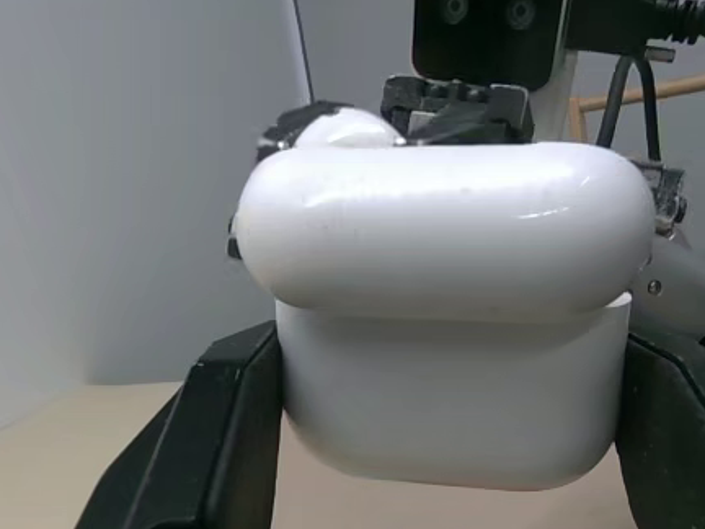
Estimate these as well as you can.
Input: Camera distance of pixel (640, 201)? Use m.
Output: Looks like 0.071 m.
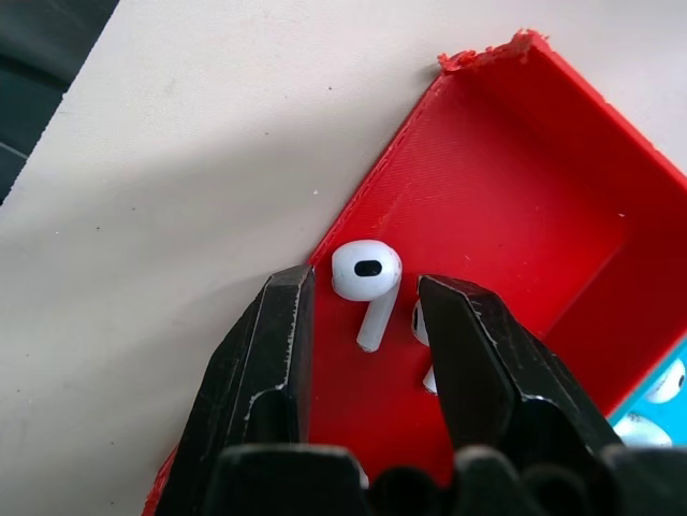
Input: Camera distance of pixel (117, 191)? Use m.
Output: Looks like 0.099 m.
